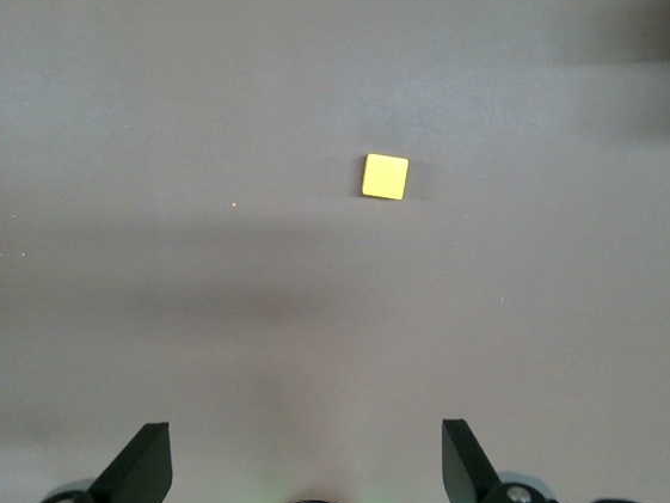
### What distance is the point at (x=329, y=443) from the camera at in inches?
27.4 inches

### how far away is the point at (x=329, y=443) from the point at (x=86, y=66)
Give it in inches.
24.6 inches

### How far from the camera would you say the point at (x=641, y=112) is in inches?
22.8 inches

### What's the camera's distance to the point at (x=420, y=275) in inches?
25.0 inches

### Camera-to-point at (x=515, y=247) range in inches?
24.5 inches

